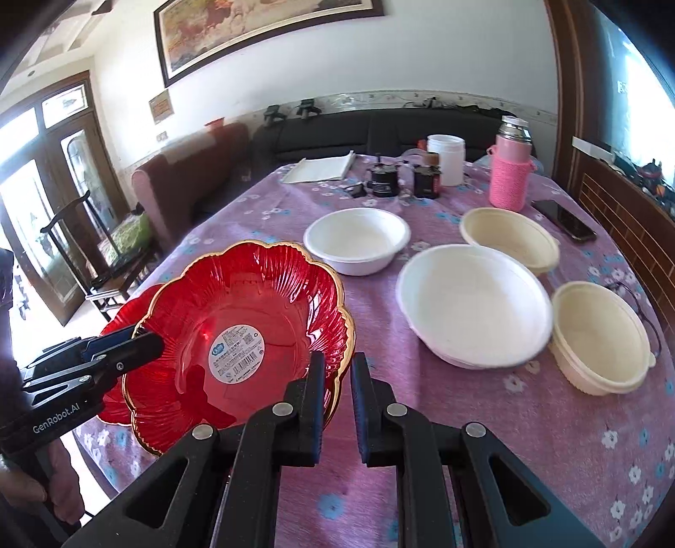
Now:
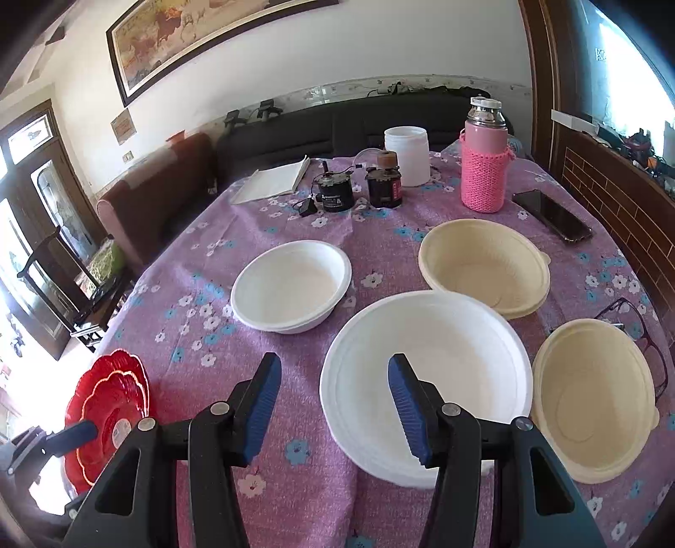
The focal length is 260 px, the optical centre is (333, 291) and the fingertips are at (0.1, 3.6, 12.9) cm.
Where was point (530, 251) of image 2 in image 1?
[544, 236]
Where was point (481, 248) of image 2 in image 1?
[507, 233]
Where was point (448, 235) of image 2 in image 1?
[481, 217]
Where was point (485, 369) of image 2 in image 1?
[514, 302]
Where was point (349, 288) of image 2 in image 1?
[406, 245]
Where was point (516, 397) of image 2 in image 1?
[539, 320]
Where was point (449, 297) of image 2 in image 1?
[487, 250]
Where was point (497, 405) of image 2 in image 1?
[524, 326]
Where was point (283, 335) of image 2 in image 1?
[347, 276]
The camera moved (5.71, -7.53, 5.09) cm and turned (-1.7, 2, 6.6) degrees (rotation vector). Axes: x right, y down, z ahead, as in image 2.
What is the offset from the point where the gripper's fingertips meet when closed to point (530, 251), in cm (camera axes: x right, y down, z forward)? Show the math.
Same point in image 1: (544, 236)
Lens distortion: too large to triangulate
Depth ≈ 22.7 cm
Right of the camera ≈ 22.2 cm
Down from the camera ≈ -4.5 cm
Offset = (right, down, depth) − fingertips = (22.2, -4.5, 22.7) − (0.1, 3.6, 12.9) = (22.1, -8.1, 9.8) cm
Between the fingers? no
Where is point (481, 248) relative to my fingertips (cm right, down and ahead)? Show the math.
Same point in image 1: (507, 233)
Lens distortion: too large to triangulate
Depth ≈ 27.5 cm
Right of the camera ≈ 18.1 cm
Down from the camera ≈ -5.2 cm
Offset = (right, down, depth) − fingertips = (18.1, -5.2, 27.5) − (0.1, 3.6, 12.9) = (18.0, -8.8, 14.6) cm
Between the fingers? no
